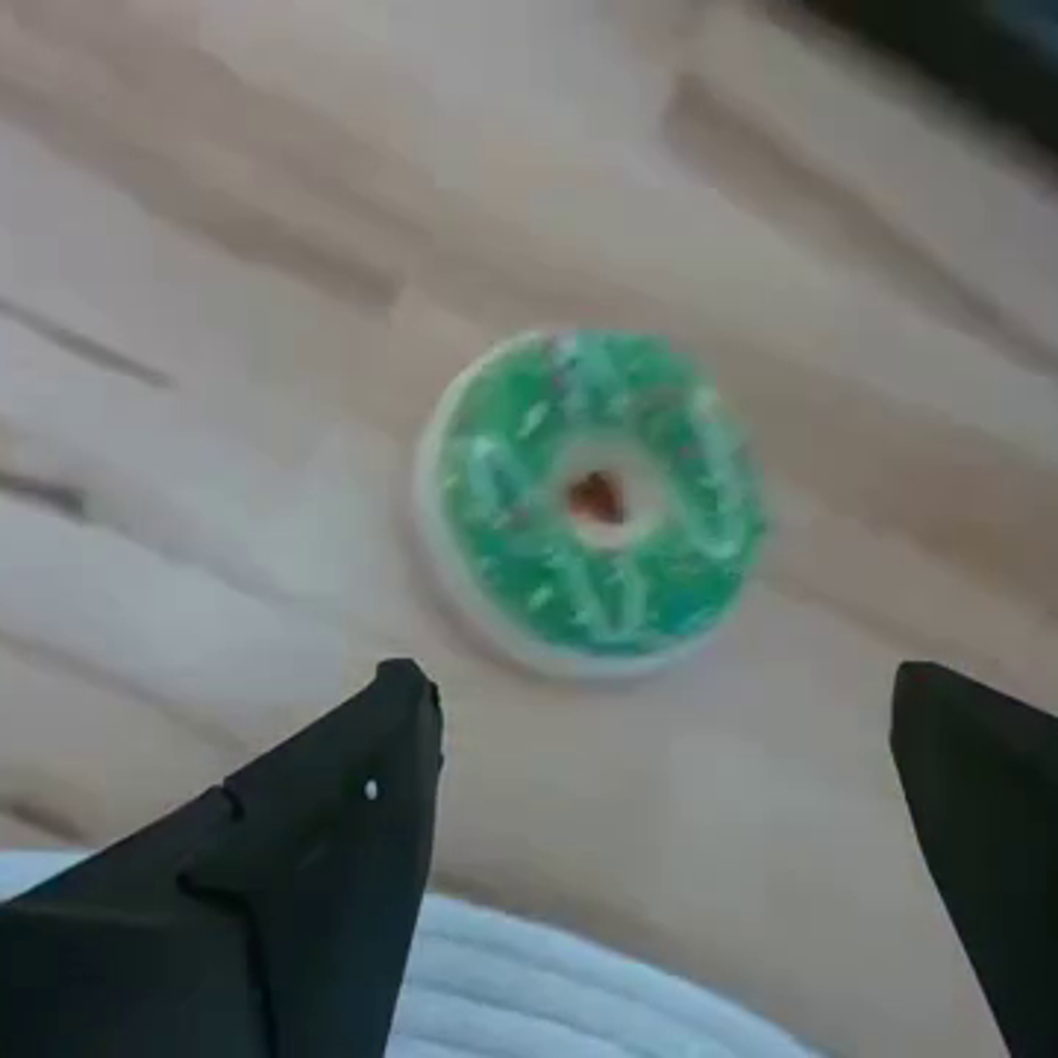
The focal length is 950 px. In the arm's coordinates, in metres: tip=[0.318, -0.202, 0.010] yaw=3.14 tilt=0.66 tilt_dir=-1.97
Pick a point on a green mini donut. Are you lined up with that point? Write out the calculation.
Green mini donut: pixel (592, 504)
Going straight down, the gripper lands at: (589, 716)
Error right in the image ≈ -0.004 m
Error up in the image ≈ 0.027 m
Image right, in the arm's axes = (cos(yaw), sin(yaw)) = (cos(3.14), sin(3.14)) = (-1.000, 0.002)
Image up, in the arm's axes = (-sin(yaw), cos(yaw)) = (-0.002, -1.000)
Move = error right × image right + error up × image up = -0.004 × (-1.000, 0.002) + 0.027 × (-0.002, -1.000) = (0.004, -0.027) m
New position = tip + move = (0.318, -0.202) + (0.004, -0.027) = (0.322, -0.229) m
Length of the move = √(0.004² + (-0.027)²) = 0.027 m
Lined up (within 0.02 m)? 0.027 ≥ 0.02, so no
